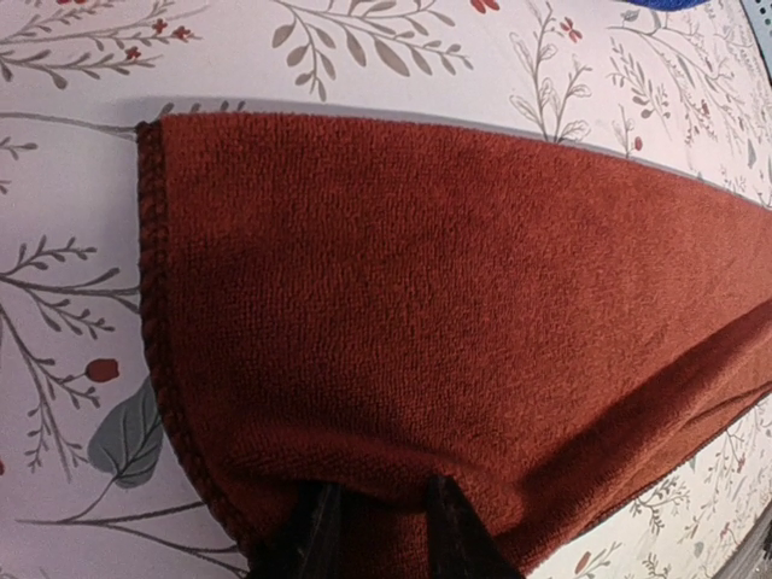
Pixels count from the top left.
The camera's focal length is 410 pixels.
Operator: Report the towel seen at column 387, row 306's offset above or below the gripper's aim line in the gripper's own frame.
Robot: 1.6 inches up
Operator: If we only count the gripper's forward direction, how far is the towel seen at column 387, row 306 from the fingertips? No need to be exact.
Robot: 1 inch
